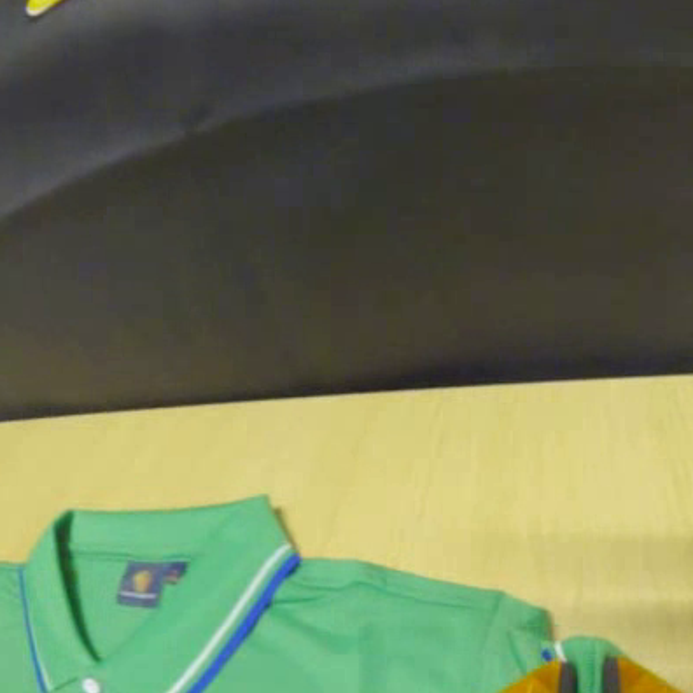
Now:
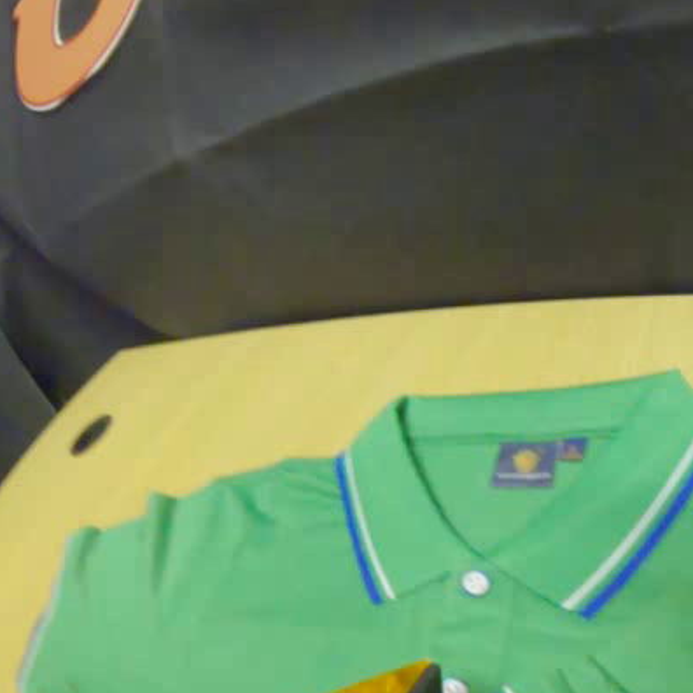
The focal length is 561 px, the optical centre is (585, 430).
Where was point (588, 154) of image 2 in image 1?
[220, 258]
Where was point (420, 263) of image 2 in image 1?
[107, 365]
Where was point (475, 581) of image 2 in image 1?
[90, 686]
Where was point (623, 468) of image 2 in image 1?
[196, 597]
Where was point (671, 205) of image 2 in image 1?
[299, 304]
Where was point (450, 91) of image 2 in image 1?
[111, 200]
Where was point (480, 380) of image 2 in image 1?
[131, 491]
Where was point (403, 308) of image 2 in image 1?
[103, 407]
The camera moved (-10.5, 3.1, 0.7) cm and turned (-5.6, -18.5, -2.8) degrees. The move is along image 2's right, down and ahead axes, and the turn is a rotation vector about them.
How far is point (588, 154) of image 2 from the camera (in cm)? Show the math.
Same point in image 1: (220, 258)
Lens distortion: too large to triangulate
Estimated depth ≈ 26.8 cm
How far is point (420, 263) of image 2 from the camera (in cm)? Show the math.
Same point in image 1: (107, 365)
Lens distortion: too large to triangulate
Estimated depth ≈ 34.2 cm
